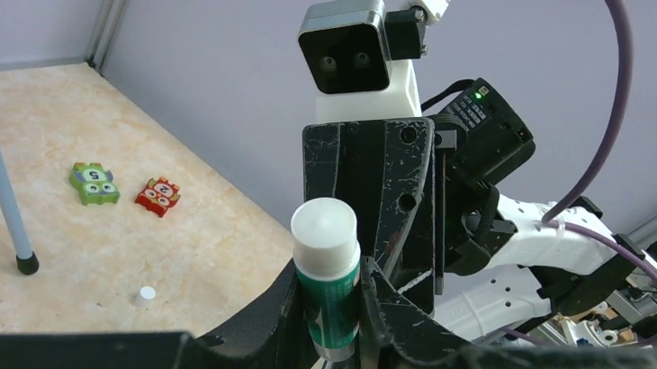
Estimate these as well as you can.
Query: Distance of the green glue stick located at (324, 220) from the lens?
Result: The camera is 10.7 cm from the green glue stick located at (324, 220).
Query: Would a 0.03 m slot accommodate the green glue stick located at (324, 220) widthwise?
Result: Yes.
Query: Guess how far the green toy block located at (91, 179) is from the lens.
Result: Roughly 56.8 cm from the viewpoint.
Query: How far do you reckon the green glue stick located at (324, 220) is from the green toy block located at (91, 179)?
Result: I'd say 58.3 cm.
